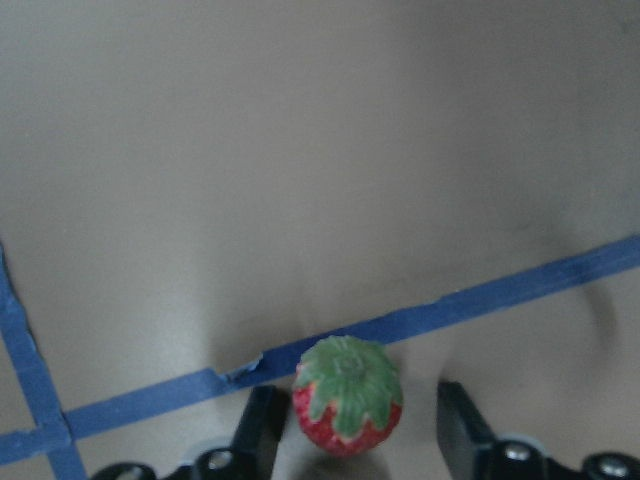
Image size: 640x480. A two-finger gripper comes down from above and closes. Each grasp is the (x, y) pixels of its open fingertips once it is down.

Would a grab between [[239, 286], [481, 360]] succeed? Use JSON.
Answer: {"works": false, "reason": "slips"}

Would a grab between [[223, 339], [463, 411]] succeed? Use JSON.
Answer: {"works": true}

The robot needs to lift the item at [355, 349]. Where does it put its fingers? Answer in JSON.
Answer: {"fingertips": [[258, 395], [428, 360]]}

